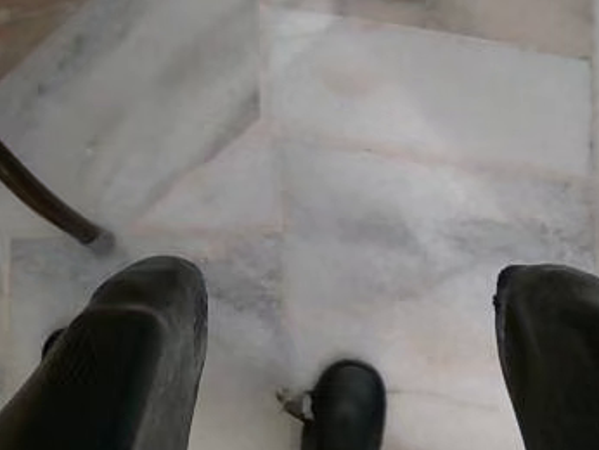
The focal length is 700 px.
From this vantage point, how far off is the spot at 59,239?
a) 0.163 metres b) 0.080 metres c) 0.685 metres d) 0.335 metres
c

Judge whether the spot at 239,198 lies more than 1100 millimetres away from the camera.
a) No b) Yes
a

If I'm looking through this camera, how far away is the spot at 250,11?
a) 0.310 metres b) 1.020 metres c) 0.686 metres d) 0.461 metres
c

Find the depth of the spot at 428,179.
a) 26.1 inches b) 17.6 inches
a

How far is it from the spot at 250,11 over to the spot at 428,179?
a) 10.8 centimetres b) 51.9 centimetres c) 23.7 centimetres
c

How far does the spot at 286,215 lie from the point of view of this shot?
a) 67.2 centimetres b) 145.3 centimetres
a

